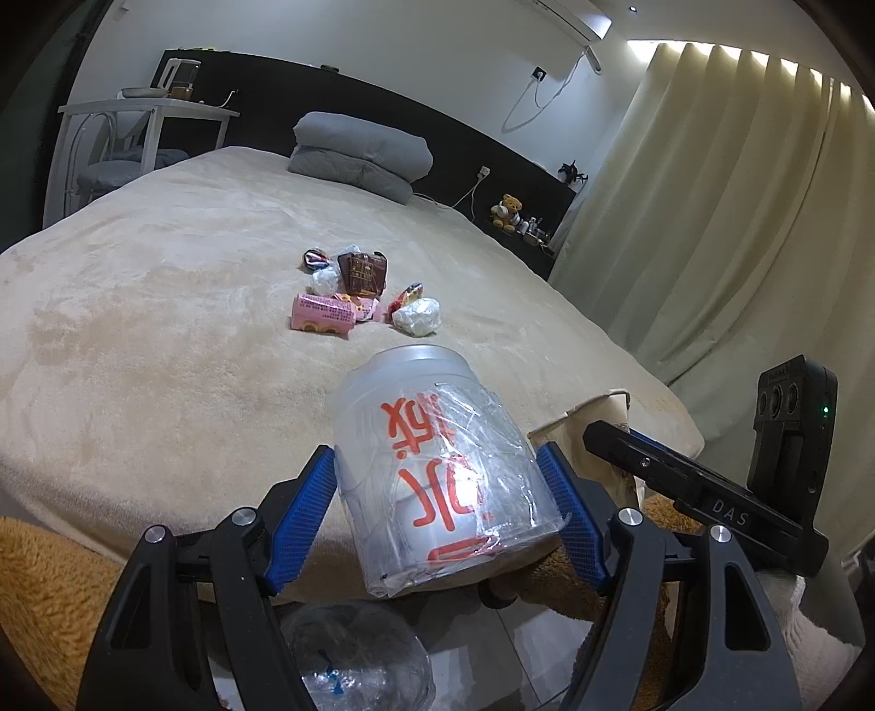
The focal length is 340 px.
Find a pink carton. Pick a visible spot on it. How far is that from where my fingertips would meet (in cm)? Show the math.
Where the fingertips would meet: at (439, 453), depth ≈ 13.1 cm
Pink carton: at (323, 314), depth ≈ 31.9 cm
Ahead = object depth − fingertip depth = 31.9 − 13.1 = 18.8 cm
Right of the fingertips ≈ -11.5 cm
Down from the fingertips ≈ -8.5 cm
Distance = √(ahead² + right² + down²) = √(18.8² + (-11.5)² + (-8.5)²) = 23.6 cm
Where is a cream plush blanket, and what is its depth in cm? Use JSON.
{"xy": [159, 388], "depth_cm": 18.7}
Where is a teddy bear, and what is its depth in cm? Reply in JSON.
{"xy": [506, 213], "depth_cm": 207.3}
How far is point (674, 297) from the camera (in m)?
1.238
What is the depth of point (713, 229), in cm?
107.1
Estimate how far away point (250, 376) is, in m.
0.241
